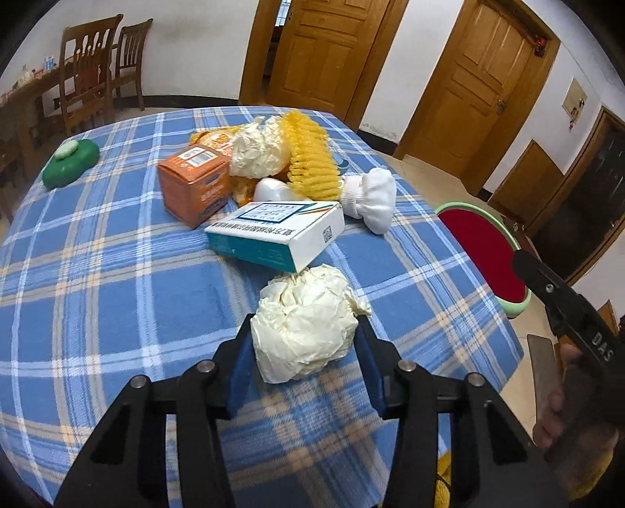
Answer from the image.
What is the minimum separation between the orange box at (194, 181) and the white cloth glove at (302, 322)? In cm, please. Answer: 9.1
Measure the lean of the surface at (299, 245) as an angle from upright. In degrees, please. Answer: 38
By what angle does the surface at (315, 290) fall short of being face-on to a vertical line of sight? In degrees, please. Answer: 14
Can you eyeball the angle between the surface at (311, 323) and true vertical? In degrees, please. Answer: 66
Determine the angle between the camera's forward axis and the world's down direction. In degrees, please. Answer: 41
